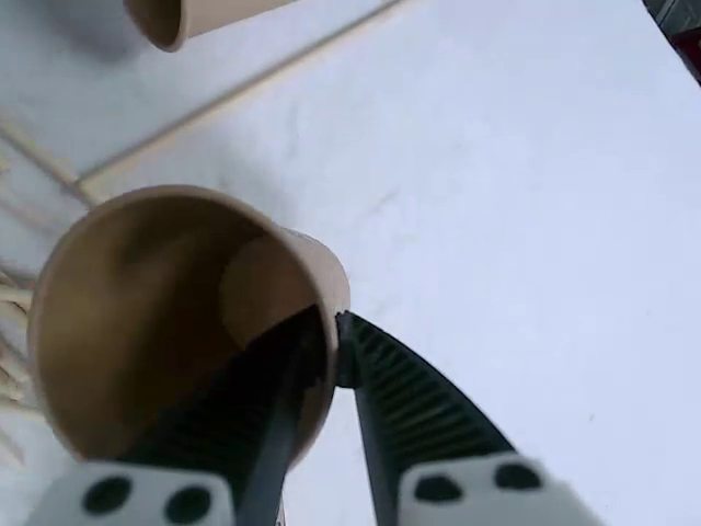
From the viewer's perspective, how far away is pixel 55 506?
69 millimetres

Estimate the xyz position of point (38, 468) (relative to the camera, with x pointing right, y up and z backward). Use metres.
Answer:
(-0.121, -0.077, -0.184)

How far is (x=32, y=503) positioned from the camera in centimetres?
18.4

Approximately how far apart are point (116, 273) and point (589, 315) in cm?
26.6

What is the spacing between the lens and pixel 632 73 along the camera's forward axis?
1.037 ft

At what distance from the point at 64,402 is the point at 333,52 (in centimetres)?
18.1

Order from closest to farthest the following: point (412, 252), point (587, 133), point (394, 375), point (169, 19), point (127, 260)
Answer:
point (394, 375), point (127, 260), point (169, 19), point (412, 252), point (587, 133)

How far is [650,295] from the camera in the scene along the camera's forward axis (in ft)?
1.067

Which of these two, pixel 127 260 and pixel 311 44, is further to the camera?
pixel 311 44

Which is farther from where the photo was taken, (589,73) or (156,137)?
(589,73)

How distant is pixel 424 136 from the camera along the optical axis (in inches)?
9.91

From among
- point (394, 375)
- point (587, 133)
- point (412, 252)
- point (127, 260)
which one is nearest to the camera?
point (394, 375)

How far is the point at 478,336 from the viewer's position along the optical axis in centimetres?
26.8

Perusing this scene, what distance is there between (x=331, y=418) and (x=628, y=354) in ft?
0.669

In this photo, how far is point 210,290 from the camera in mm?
197

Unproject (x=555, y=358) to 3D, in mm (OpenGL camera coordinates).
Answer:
(115, -56, -292)

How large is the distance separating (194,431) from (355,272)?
0.499 ft

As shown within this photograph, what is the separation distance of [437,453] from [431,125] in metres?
0.198

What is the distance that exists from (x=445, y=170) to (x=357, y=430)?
0.138 meters

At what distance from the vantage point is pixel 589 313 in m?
0.303

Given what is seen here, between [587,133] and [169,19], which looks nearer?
[169,19]

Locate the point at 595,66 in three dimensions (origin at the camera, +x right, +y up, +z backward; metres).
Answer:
(0.142, 0.120, -0.302)

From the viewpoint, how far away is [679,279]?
337mm
